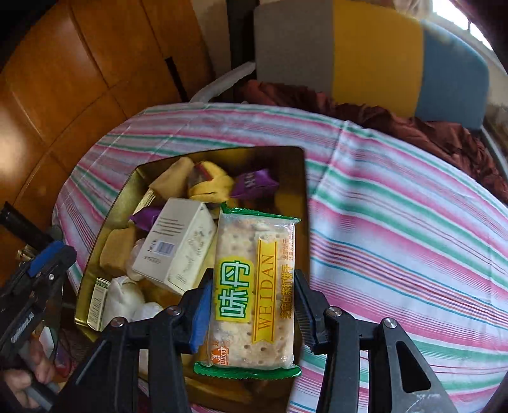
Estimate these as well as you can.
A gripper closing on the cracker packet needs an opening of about 4.6 centimetres.
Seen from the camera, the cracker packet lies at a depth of 10.4 centimetres.
